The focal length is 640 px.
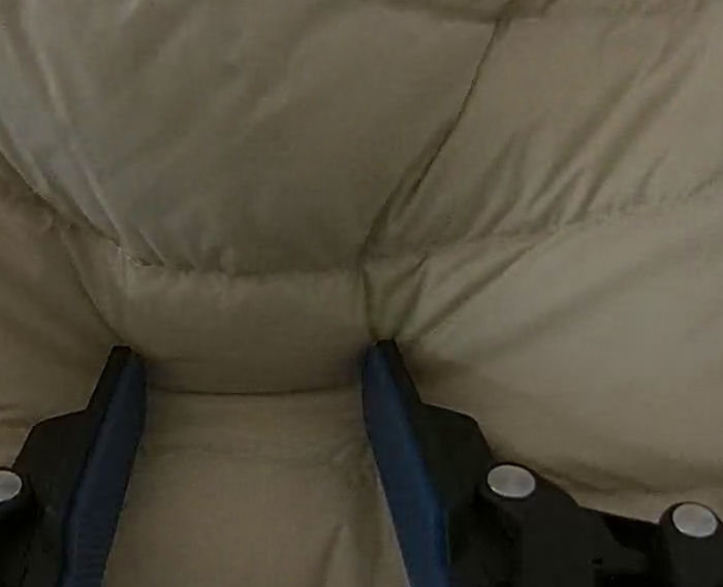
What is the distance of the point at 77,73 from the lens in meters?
0.09

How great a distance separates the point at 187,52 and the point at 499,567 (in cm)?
8.8

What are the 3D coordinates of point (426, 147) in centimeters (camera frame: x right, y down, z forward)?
(1.2, -2.6, 11.0)

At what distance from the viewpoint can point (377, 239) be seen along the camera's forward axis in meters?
0.12

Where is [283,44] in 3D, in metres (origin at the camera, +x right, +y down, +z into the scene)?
(-0.012, -0.040, 0.097)

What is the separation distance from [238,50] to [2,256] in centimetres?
5.9

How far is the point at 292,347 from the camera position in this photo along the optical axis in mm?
117

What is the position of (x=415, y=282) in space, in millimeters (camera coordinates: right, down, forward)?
(10, -2, 117)

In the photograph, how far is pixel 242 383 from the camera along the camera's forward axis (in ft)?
0.40

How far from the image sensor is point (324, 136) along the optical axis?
0.10m

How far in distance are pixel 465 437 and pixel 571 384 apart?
0.03 metres

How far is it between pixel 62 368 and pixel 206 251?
0.04m

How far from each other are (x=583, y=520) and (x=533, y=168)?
0.06m

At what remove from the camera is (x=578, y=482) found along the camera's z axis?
105 mm

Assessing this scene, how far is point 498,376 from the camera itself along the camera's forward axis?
0.11 m

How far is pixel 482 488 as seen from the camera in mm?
80

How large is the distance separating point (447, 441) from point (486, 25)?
74 millimetres

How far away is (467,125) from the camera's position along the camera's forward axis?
110mm
